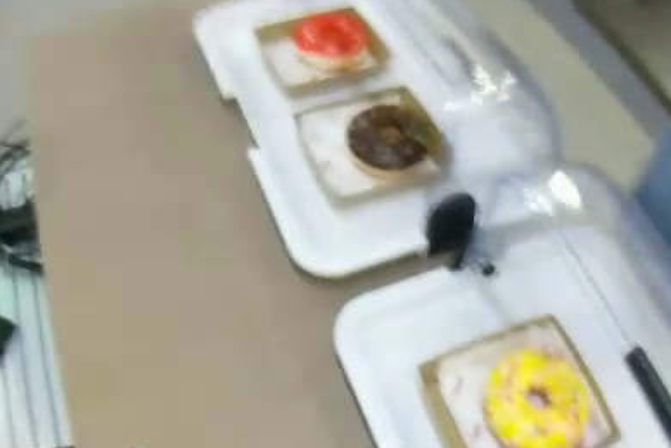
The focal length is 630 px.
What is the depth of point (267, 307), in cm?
59.8
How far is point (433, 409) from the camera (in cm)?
52.4
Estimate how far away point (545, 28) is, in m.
2.119
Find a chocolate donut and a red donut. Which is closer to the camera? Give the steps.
Chocolate donut: at (389, 137), depth: about 65.5 cm
Red donut: at (332, 42), depth: about 73.3 cm
Compare the depths: 65.5 < 73.3
Closer to the camera: chocolate donut
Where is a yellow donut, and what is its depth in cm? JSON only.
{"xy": [536, 396], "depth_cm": 50.1}
